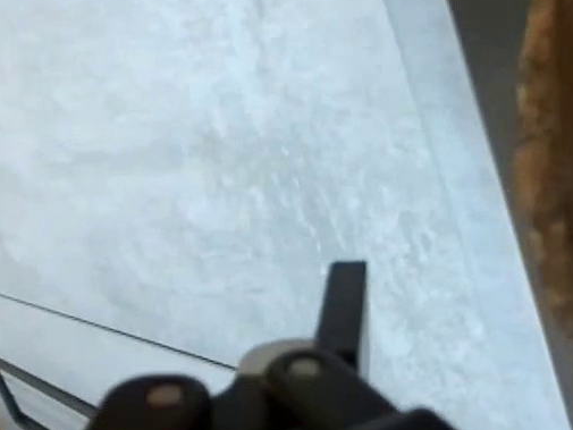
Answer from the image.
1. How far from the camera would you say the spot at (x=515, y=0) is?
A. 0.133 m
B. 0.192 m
B
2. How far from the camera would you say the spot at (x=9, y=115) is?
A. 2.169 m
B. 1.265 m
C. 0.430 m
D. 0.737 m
C
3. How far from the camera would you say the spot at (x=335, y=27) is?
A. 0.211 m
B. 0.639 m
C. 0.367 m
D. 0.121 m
A
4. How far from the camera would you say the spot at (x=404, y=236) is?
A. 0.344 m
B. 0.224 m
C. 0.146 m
B
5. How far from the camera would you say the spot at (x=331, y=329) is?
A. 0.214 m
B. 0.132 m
B
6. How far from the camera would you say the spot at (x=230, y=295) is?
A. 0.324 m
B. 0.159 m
A
